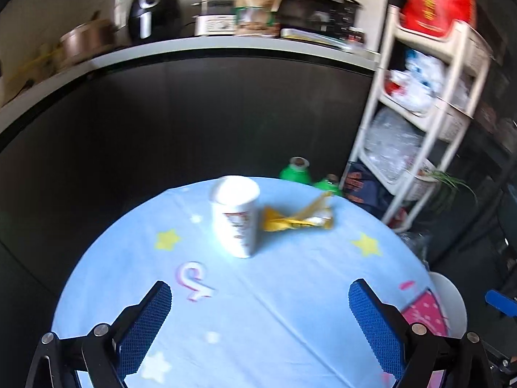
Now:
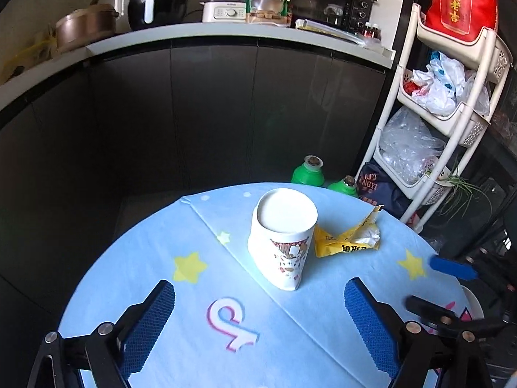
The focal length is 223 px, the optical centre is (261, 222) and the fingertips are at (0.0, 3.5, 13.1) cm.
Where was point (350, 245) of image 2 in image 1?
[297, 222]
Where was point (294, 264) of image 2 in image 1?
[242, 232]
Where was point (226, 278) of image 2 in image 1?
[194, 247]
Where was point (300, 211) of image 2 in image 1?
[244, 189]
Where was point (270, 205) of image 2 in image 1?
[223, 186]
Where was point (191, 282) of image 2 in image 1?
[168, 250]
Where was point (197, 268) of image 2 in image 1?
[173, 240]
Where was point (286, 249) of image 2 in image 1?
[231, 218]
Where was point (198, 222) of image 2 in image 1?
[177, 207]
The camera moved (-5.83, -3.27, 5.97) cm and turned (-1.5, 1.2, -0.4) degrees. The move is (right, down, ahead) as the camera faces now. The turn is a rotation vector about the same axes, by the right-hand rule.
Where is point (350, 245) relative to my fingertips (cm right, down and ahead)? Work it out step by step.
Match in image 1: (297, 222)
Lens distortion: too large to triangulate
Depth by eye ≈ 23.5 cm
Right of the camera ≈ 10.0 cm
Down from the camera ≈ 2.5 cm
From the fingertips = (right, down, depth) - fingertips = (10.0, 2.5, 23.5) - (0.0, 3.5, 13.1) = (10.0, -1.0, 10.4) cm
Is that point where the fingertips would close? no
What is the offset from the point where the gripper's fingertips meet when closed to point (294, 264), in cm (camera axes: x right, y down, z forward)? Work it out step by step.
Match in image 1: (242, 232)
Lens distortion: small
Corrected for the turn = (242, 232) rotated by (1.5, -1.2, 0.4) degrees = (237, 226)
Shift in x = 237 - 294 = -57 px
Pixels from centre = 237 - 261 = -24 px
Depth = (focal length * move right - pixels from centre * move ahead) / shift = (223 * (-5.83) - (-24) * 5.97) / (-57) = (-1300.09 - (-143.28)) / (-57) = -1156.81 / (-57) = 20.3 cm
Right of the camera = (x - centre x) * depth / focal length = (294 - 261) * 20.3 / 223 = 3.0 cm
Down from the camera = (y - centre y) * depth / focal length = (264 - 222) * 20.3 / 223 = 3.8 cm
From the fingertips = (right, down, depth) - fingertips = (3.0, 3.8, 20.3) - (0.0, 3.5, 13.1) = (3.0, 0.3, 7.2) cm
Is that point where the fingertips would close? no
